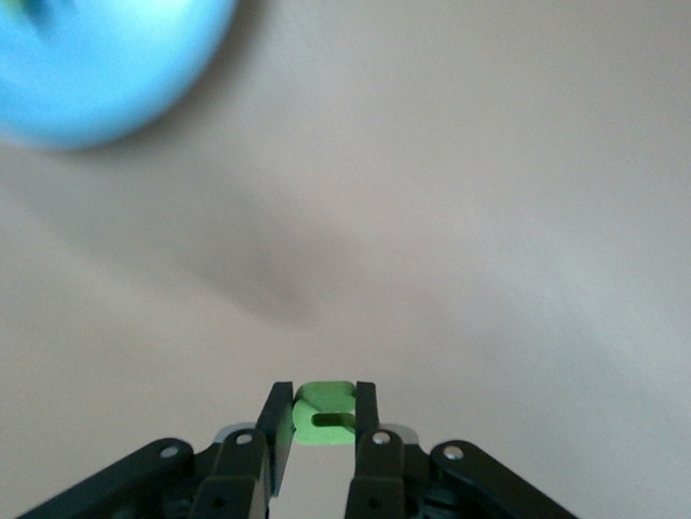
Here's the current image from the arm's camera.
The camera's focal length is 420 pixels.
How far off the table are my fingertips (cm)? About 7.3 centimeters.
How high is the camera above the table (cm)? About 21.9 centimeters.
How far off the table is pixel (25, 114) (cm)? About 1.5 centimeters.
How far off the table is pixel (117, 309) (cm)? About 0.0 centimeters.
